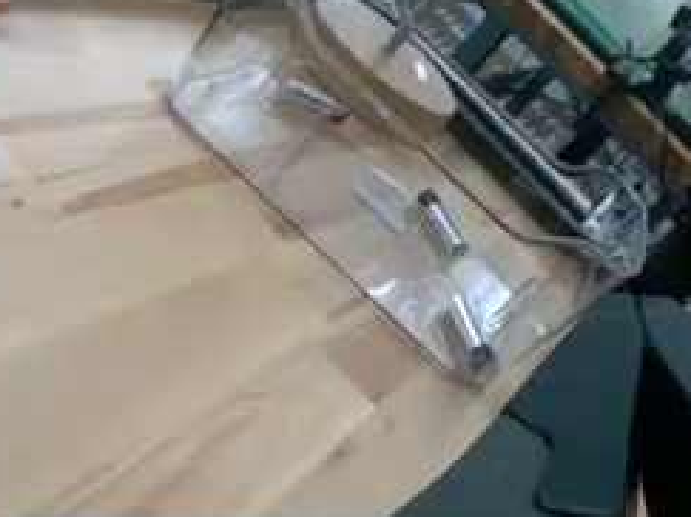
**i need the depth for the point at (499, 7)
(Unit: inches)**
76.2

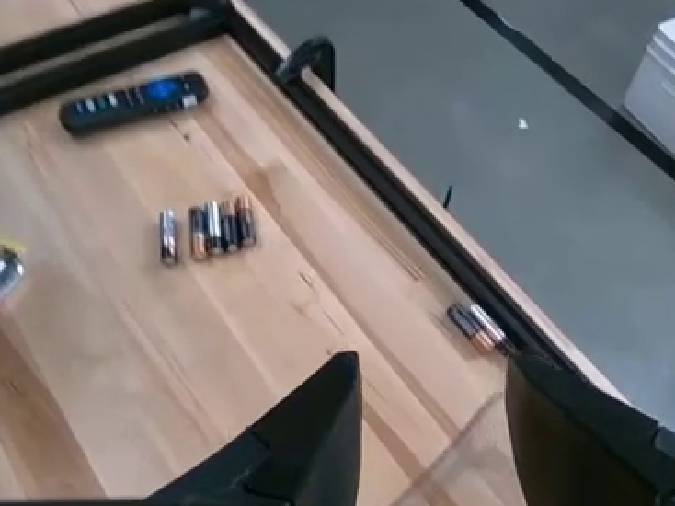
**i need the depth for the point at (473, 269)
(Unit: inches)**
20.4

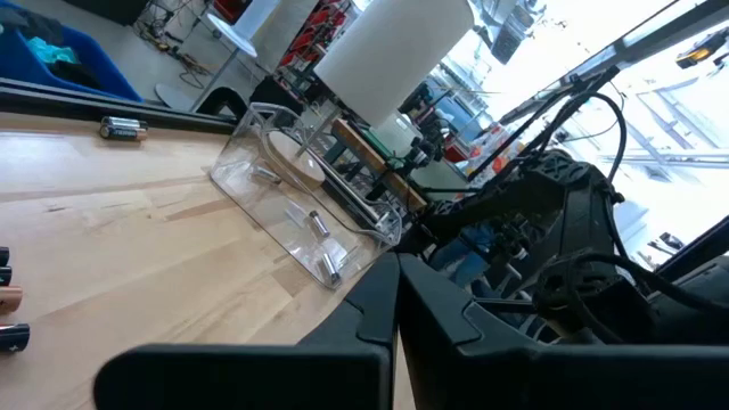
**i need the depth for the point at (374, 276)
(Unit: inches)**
3.4

